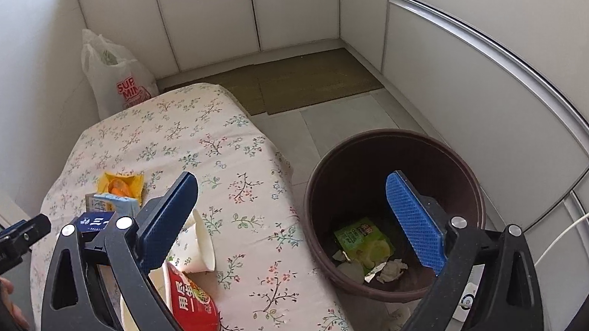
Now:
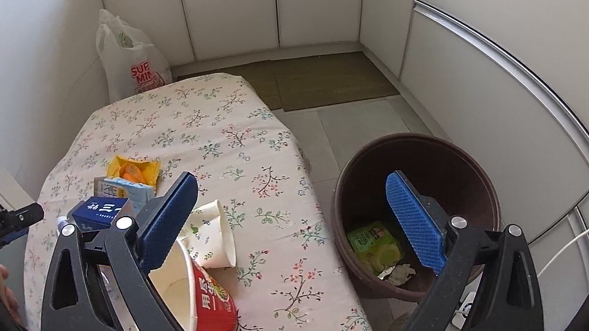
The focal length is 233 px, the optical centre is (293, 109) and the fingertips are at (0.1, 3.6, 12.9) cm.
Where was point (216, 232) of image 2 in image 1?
[193, 239]
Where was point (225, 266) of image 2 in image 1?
[204, 270]
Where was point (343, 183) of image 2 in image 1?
[315, 184]
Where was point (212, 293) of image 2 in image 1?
[190, 296]
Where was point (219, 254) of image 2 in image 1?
[197, 260]
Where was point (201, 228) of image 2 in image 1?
[181, 236]
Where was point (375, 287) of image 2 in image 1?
[349, 289]
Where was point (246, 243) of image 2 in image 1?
[223, 248]
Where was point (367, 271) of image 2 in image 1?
[339, 273]
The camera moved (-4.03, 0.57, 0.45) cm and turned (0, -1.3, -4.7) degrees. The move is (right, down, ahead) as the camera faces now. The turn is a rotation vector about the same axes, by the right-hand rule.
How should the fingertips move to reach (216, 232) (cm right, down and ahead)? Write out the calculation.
Same point in image 1: (193, 239)
Lens distortion: too large to triangulate
Depth by eye ≈ 22.6 cm
Right of the camera ≈ -8.7 cm
Down from the camera ≈ 13.9 cm
From the fingertips = (right, down, depth) - fingertips = (-8.7, 13.9, 22.6) - (0.1, 3.6, 12.9) = (-8.8, 10.3, 9.7) cm
Between the fingers? no
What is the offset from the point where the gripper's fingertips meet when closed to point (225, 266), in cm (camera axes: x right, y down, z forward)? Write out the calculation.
Same point in image 1: (204, 270)
Lens distortion: too large to triangulate
Depth by eye ≈ 21.0 cm
Right of the camera ≈ -7.7 cm
Down from the camera ≈ 17.6 cm
From the fingertips = (right, down, depth) - fingertips = (-7.7, 17.6, 21.0) - (0.1, 3.6, 12.9) = (-7.8, 14.0, 8.1) cm
Between the fingers? no
